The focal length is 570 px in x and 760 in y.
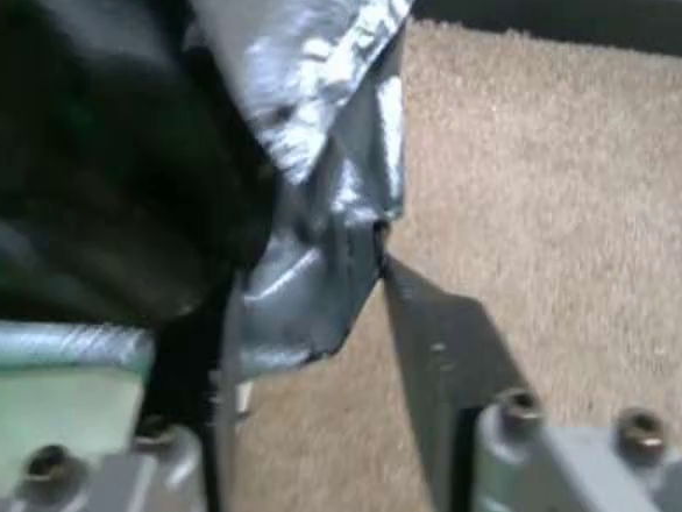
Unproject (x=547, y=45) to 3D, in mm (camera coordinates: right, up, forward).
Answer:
(217, 168, 634)

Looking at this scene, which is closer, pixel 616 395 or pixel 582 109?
pixel 616 395

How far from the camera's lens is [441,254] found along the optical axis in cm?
48.0

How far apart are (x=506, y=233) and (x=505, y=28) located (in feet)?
0.73

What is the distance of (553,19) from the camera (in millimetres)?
644

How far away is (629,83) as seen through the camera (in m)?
0.62

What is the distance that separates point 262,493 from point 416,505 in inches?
4.03

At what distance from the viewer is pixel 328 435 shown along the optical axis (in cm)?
39.9

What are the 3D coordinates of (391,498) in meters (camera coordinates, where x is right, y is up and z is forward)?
(0.032, -0.122, 0.386)

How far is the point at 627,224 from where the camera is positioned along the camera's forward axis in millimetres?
522

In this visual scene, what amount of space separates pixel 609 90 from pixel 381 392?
36.6 cm

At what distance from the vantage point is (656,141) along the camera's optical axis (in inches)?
22.84

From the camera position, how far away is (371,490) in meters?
0.39

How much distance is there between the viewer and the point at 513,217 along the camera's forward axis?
0.51m

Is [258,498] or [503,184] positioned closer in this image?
[258,498]

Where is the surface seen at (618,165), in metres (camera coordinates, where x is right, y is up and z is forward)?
(0.252, 0.062, 0.555)

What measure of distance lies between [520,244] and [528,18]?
24.2 centimetres

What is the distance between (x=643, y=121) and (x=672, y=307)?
171 millimetres

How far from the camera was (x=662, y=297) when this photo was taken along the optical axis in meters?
0.49

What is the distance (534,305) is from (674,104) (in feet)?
0.90
